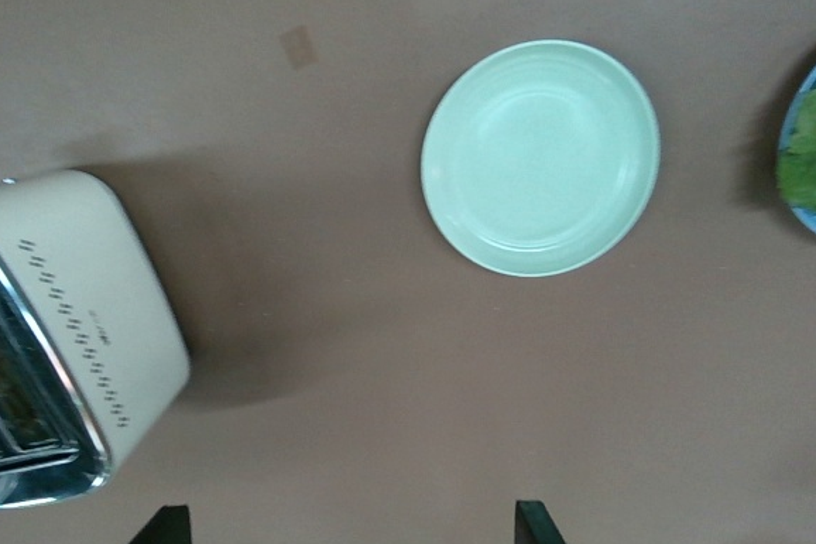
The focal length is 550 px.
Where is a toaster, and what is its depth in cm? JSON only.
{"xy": [62, 355], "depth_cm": 40.6}
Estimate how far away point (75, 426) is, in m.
0.419
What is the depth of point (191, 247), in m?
0.545
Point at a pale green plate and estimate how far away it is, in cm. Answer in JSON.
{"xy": [542, 150], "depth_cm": 47.9}
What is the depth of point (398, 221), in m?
0.520
